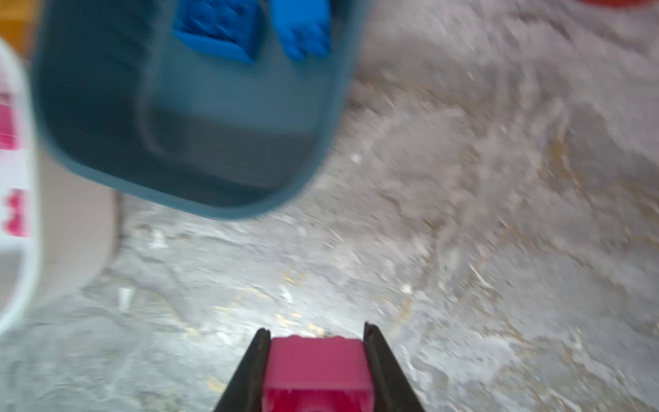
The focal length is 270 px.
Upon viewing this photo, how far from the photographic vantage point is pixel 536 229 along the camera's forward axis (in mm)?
173

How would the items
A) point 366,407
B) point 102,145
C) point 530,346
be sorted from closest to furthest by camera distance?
point 366,407, point 102,145, point 530,346

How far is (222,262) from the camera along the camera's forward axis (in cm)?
18.8

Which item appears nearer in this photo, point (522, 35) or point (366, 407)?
point (366, 407)

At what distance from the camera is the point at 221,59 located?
17.8cm

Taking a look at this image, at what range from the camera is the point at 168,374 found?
19.4cm

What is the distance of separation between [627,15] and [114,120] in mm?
324

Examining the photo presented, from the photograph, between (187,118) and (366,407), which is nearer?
(366,407)

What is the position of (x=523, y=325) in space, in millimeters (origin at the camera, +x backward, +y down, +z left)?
(-176, 68, -118)

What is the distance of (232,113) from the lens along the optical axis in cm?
18.0

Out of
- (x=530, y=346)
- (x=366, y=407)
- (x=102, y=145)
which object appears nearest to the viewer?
(x=366, y=407)

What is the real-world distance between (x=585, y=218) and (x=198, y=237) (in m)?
0.25

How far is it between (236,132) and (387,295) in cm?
14.5

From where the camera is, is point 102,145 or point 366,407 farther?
point 102,145

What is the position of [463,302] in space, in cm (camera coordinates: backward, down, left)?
(-17.8, 5.7, -8.4)

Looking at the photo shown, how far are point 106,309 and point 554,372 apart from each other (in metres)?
0.31

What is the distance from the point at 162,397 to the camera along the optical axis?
0.20 metres

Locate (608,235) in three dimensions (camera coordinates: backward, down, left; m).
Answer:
(-0.171, 0.016, -0.164)

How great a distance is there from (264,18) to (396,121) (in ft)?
0.36

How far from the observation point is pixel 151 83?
0.592ft

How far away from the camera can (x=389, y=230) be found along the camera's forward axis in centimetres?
17.9

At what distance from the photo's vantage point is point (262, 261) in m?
0.19

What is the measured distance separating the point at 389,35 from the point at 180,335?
24.6cm
